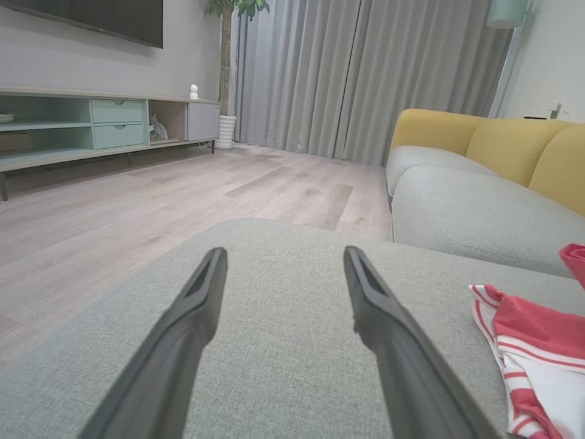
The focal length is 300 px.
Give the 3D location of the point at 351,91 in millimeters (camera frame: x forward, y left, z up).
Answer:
(3501, -674, 1473)

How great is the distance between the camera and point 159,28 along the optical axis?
7.592 feet

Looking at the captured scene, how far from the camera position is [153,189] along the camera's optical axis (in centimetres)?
173.2

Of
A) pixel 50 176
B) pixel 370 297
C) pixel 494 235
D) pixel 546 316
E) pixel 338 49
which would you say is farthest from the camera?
pixel 338 49

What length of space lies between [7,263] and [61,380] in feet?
3.34

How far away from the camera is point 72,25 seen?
172.4 centimetres

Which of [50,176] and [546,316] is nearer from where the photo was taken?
[546,316]

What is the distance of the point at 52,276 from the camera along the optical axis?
86.6cm

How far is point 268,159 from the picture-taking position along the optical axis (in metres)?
3.10

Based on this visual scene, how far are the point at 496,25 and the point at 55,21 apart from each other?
135.32 inches

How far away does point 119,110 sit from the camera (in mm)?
1824

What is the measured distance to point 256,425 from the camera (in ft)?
0.60

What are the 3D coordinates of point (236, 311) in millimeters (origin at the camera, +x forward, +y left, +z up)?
(279, 53, -88)

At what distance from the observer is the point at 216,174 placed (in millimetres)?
2246

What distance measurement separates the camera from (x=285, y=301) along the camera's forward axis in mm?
298

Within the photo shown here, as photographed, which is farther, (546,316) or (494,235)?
(494,235)

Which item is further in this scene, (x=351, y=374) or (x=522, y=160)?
(x=522, y=160)

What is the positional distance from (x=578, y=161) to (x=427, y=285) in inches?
50.54

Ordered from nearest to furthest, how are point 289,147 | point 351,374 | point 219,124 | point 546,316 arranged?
1. point 351,374
2. point 546,316
3. point 219,124
4. point 289,147

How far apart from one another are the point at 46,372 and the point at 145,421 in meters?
0.24

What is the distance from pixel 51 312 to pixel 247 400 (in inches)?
31.87

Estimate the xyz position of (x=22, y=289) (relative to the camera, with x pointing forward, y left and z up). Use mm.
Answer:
(786, 766, -199)

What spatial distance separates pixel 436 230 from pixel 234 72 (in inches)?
147.07
